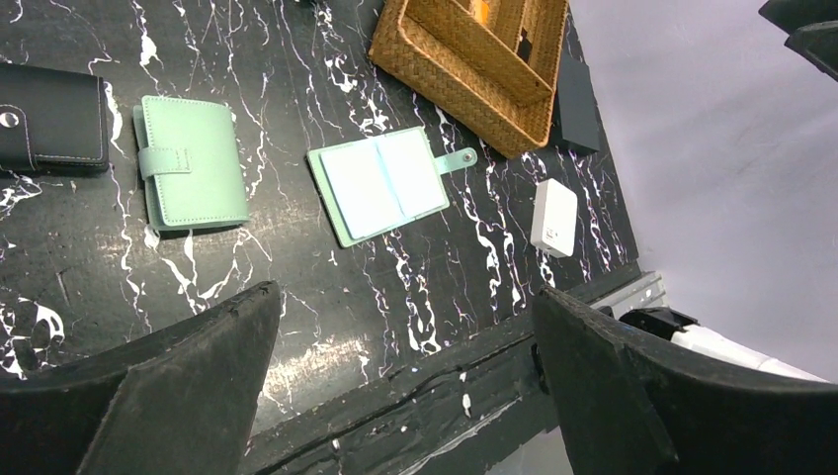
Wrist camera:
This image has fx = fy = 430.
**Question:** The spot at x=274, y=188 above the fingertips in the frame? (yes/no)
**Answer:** yes

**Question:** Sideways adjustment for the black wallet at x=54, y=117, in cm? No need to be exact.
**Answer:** left 25 cm

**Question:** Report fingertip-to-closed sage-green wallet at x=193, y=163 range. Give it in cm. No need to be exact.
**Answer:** 27 cm

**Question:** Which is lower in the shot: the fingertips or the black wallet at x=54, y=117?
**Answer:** the fingertips

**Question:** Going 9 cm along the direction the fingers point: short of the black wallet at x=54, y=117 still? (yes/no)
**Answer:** yes

